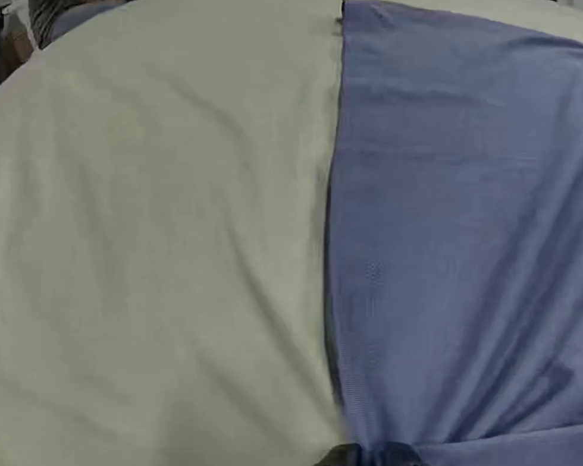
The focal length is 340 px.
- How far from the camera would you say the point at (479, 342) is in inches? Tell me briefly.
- Looks like 5.1 inches.
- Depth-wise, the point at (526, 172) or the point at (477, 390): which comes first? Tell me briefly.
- The point at (477, 390).
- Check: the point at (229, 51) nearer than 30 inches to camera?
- Yes.
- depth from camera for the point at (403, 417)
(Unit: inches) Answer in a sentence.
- It's about 4.7 inches away.
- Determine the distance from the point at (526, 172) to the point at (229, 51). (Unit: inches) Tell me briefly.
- Around 11.1 inches.
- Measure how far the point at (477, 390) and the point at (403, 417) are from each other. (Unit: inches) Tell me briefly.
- approx 1.4 inches
